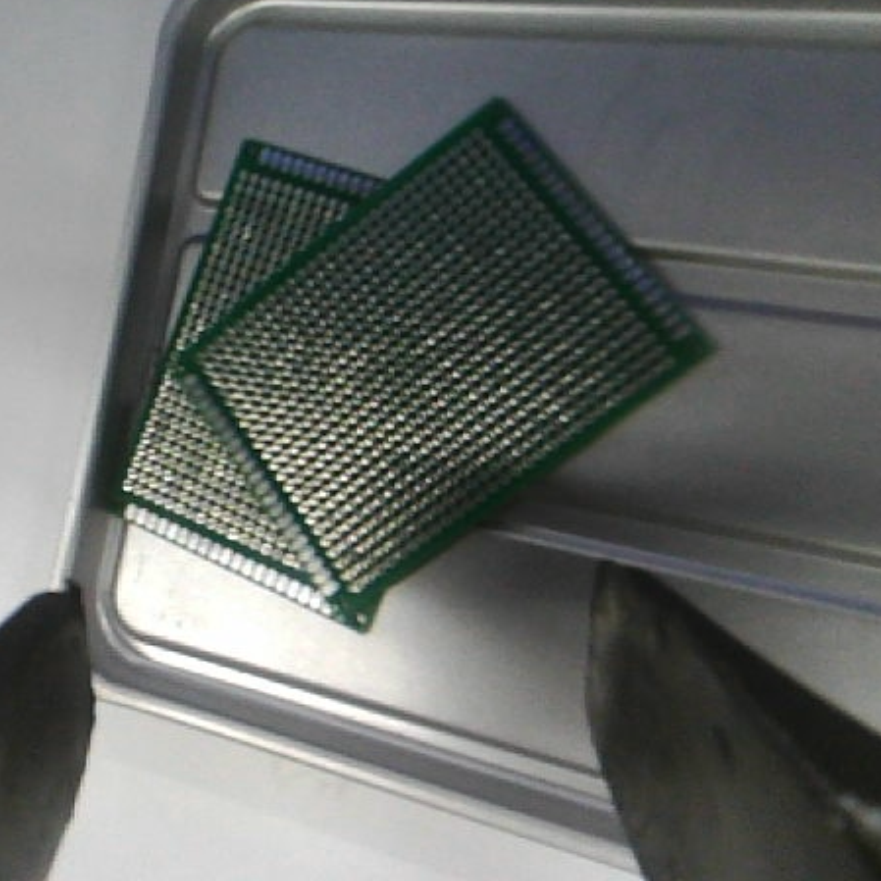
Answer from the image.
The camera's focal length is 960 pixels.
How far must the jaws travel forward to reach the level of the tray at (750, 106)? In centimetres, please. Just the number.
7.4
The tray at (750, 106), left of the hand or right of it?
right
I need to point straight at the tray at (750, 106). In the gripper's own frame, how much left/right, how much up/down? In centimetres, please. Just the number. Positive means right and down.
(6.9, -5.7)
